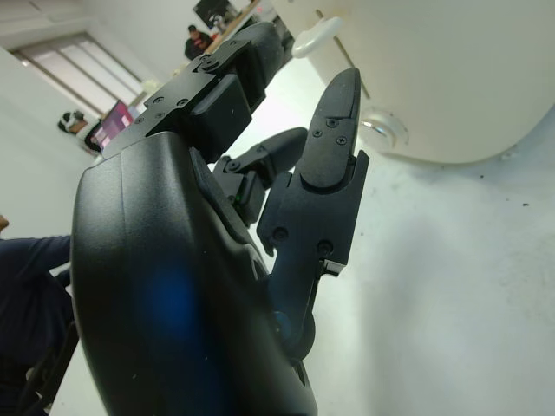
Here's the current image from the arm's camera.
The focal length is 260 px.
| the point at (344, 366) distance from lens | 150 millimeters |
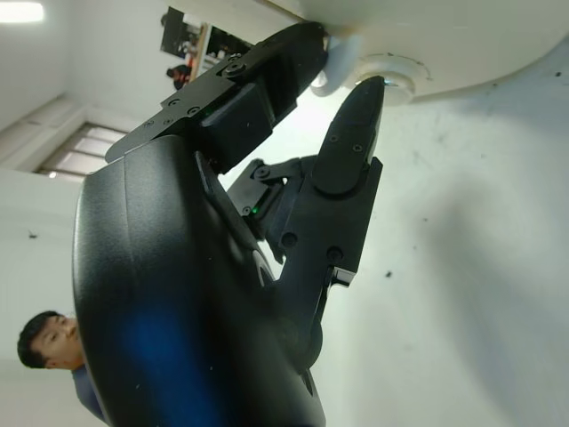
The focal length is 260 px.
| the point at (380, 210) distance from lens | 165 millimeters |
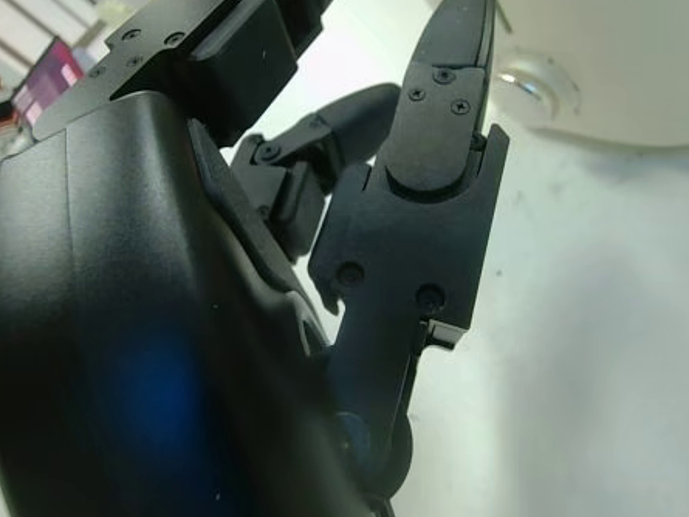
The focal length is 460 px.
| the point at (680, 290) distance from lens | 151 millimeters |
